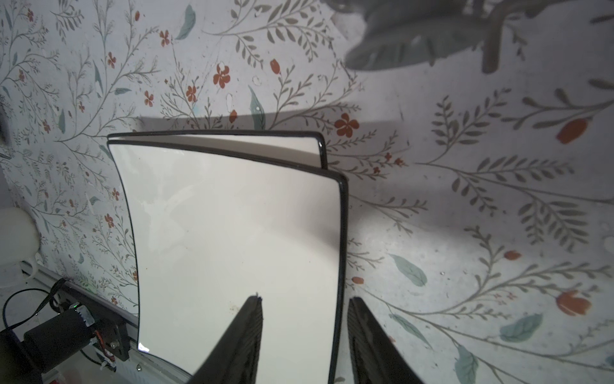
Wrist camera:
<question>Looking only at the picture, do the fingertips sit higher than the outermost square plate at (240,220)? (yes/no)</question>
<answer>No.</answer>
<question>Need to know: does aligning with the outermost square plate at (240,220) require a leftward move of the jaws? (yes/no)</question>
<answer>yes</answer>
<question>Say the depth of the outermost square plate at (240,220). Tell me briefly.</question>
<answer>About 6.2 in from the camera.</answer>
